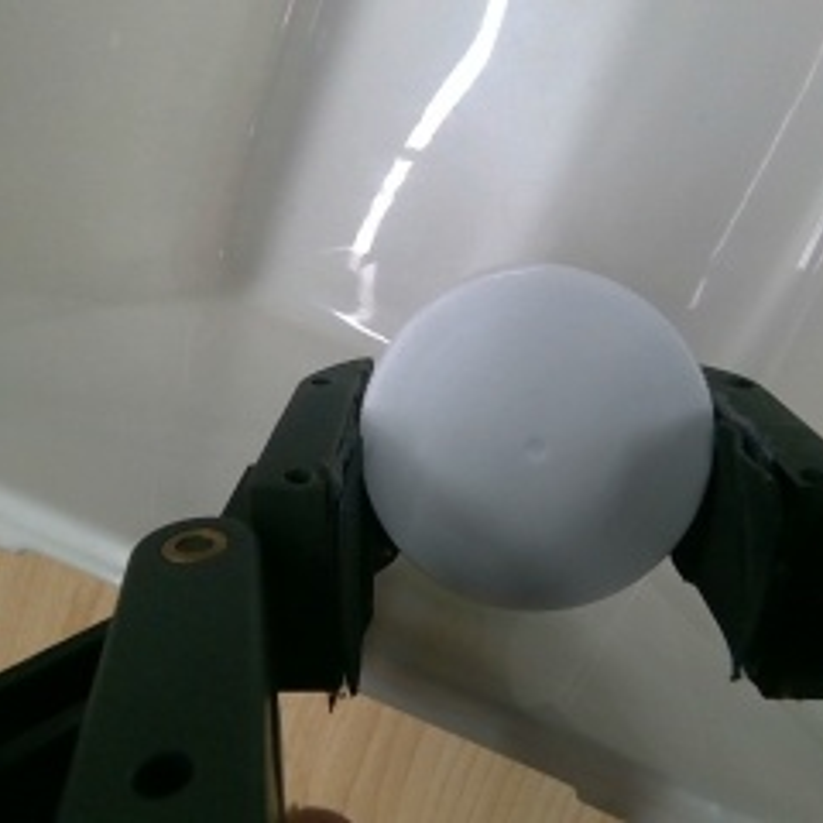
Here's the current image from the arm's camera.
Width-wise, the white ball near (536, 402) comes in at 4.2 cm.
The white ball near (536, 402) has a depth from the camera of 8.9 cm.
